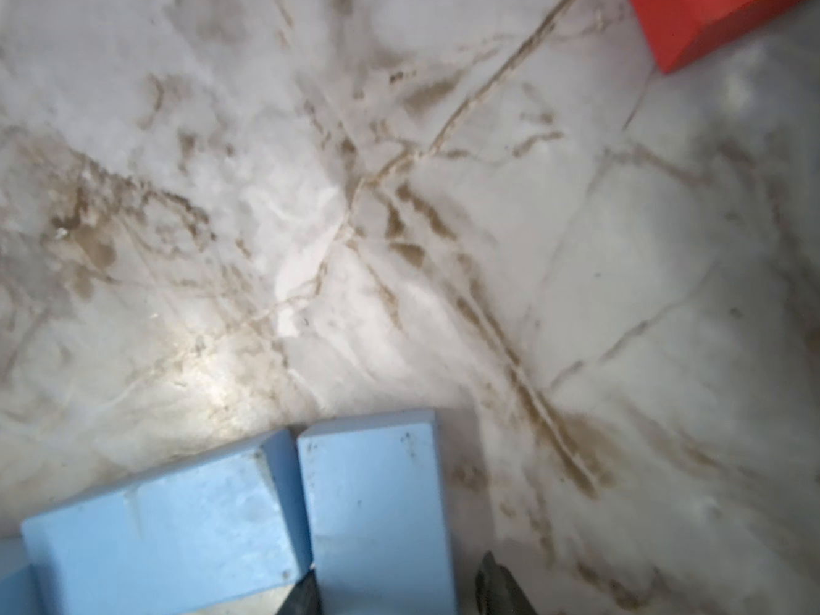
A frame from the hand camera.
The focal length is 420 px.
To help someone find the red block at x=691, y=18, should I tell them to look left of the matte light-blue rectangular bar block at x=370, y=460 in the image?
no
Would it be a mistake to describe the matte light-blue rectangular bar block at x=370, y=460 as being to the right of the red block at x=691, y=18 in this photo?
yes
